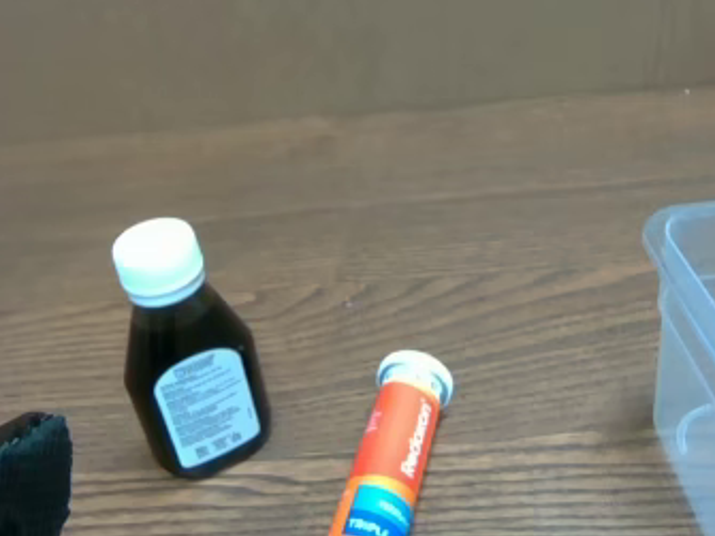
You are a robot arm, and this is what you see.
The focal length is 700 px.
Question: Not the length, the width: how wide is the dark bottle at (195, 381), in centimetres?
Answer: About 4.6 cm, judging by the image.

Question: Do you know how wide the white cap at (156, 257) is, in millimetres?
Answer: I'd say 29 mm.

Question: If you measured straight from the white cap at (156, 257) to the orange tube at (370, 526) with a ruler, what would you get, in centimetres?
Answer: roughly 12.1 cm

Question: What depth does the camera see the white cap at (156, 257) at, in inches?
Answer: 9.9 in or so.

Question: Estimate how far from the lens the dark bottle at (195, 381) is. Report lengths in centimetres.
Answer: Roughly 26.9 cm from the viewpoint.

